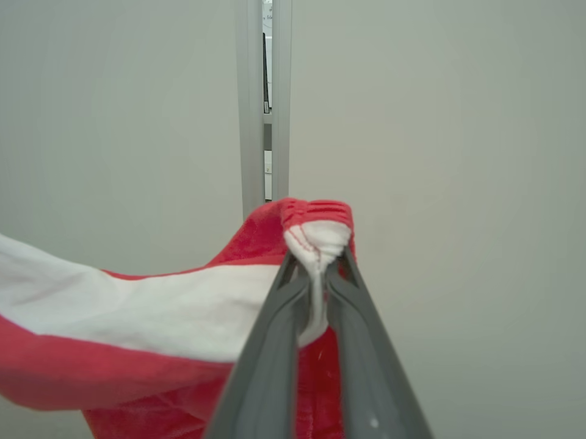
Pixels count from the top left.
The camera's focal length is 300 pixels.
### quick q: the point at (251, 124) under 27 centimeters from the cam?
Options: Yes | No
No

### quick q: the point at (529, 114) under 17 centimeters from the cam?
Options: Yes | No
No

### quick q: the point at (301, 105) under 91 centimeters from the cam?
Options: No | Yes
Yes

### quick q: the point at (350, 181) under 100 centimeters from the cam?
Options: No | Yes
Yes

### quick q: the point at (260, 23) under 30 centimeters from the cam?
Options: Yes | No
No

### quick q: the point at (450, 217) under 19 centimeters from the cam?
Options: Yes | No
No

